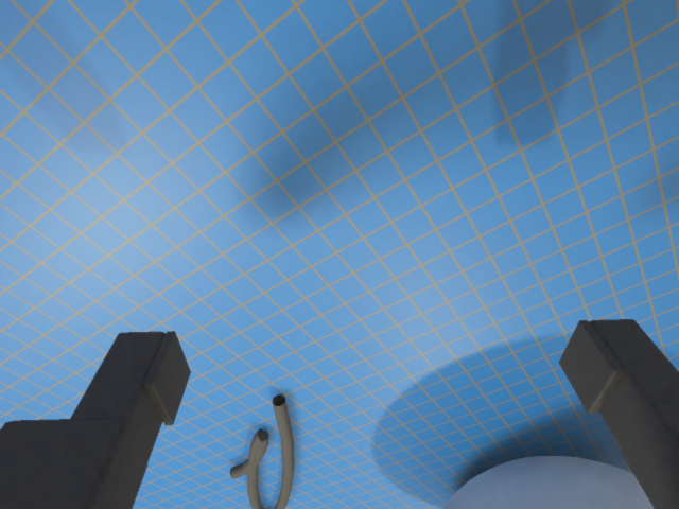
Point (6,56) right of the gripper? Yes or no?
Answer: No
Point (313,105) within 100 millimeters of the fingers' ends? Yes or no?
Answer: Yes
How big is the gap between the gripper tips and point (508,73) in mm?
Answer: 81 millimeters
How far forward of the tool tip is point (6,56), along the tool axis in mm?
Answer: 43 millimeters
